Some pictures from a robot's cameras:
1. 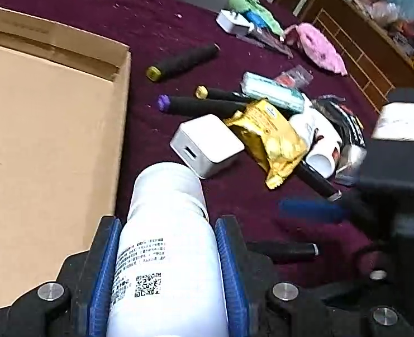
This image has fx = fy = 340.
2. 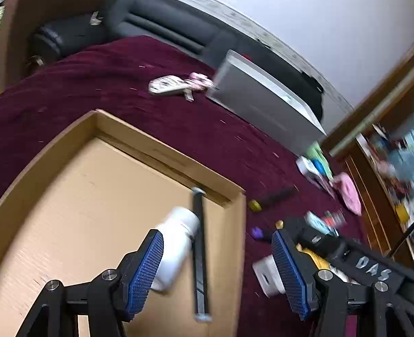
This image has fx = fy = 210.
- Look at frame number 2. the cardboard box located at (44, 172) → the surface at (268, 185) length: 32.6 centimetres.
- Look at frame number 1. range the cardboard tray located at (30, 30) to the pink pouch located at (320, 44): 53.4 centimetres.
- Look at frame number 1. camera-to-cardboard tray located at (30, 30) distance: 25.2 centimetres.
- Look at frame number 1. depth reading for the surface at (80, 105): 26.1 centimetres.
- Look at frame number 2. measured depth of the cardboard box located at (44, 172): 14.6 centimetres.
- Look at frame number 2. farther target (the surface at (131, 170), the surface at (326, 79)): The surface at (326, 79).
